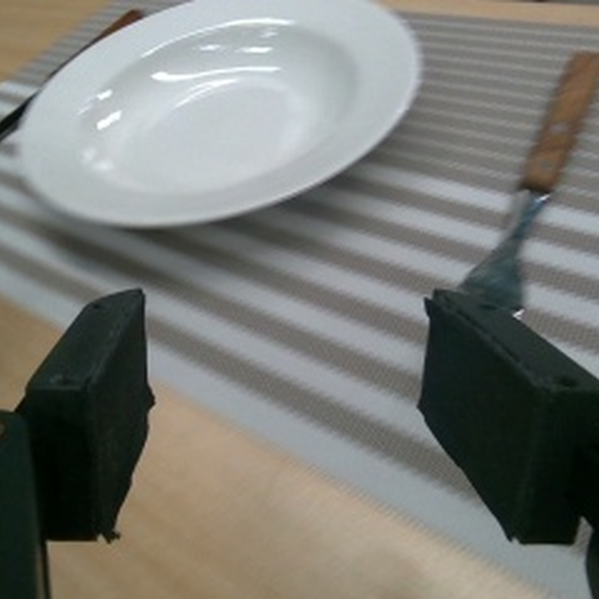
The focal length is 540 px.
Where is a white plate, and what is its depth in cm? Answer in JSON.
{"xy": [233, 98], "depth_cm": 32.3}
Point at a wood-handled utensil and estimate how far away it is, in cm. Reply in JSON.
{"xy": [490, 283], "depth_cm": 21.2}
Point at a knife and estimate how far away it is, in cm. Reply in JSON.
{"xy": [3, 131], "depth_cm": 37.2}
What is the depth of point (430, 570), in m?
0.16
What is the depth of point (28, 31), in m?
0.48
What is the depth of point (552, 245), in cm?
21.8
